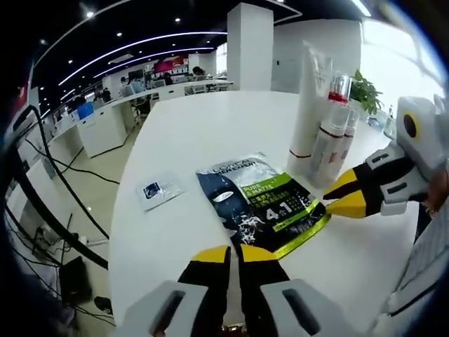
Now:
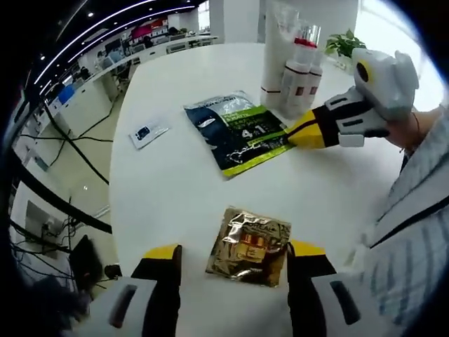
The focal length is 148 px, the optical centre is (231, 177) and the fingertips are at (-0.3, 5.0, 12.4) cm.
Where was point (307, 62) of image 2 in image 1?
[343, 123]
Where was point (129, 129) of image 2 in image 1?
[137, 181]
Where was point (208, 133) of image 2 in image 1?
[225, 211]
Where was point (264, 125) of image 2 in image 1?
[291, 201]
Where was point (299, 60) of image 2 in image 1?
[335, 121]
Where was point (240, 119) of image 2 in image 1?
[262, 193]
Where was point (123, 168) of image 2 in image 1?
[126, 228]
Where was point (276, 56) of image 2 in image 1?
[309, 115]
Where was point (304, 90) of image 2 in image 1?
[337, 156]
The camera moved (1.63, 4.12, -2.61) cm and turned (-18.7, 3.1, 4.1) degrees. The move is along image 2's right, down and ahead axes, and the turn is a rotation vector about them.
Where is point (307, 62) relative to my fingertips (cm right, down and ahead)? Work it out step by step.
Same point in image 1: (343, 123)
Lens distortion: significant, but it mostly cancels in the depth
Corrected for the turn = (343, 123) rotated by (18.7, -3.1, -4.1) degrees = (346, 53)
Shift in x = 346 - 307 = 39 px
Pixels from centre = 346 - 231 = 115 px
Depth = (focal length * move right - pixels from centre * move ahead) / shift = (148 * 1.63 - 115 * (-2.61)) / 39 = (241.24 - (-300.15)) / 39 = 541.39 / 39 = 13.9 cm
Right of the camera ≈ 10.7 cm
Down from the camera ≈ -16.1 cm
Offset = (right, down, depth) - fingertips = (10.7, -16.1, 13.9) - (-0.3, 5.0, 12.4) = (11.0, -21.1, 1.5) cm
Between the fingers? no
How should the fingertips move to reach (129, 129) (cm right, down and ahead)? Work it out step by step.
Same point in image 1: (137, 181)
Lens distortion: too large to triangulate
Depth by eye ≈ 20.4 cm
Right of the camera ≈ -17.8 cm
Down from the camera ≈ -8.4 cm
Offset = (right, down, depth) - fingertips = (-17.8, -8.4, 20.4) - (-0.3, 5.0, 12.4) = (-17.5, -13.4, 8.0) cm
Between the fingers? no
